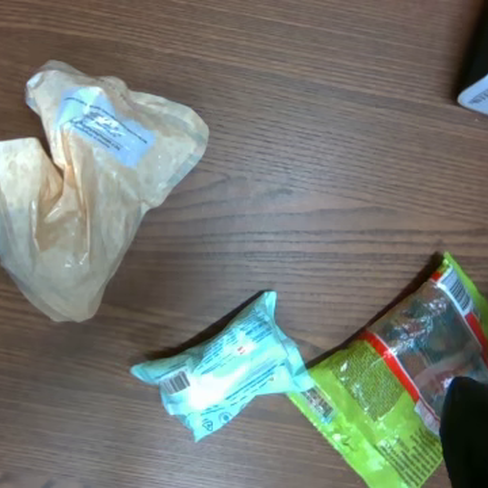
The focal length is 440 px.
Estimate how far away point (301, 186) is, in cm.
37.5
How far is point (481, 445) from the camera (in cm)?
8.2
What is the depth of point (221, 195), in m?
0.37
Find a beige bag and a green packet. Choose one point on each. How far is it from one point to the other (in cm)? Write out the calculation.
Beige bag: pixel (56, 210), depth ~ 30.3 cm
Green packet: pixel (441, 338), depth ~ 36.7 cm
Offset in the image plane ~ 31.7 cm
Depth offset = 36.7 - 30.3 = 6.4 cm
Total distance = sqrt(offset in the image plane**2 + depth offset**2) = sqrt(31.7**2 + 6.4**2) = 32.3 cm
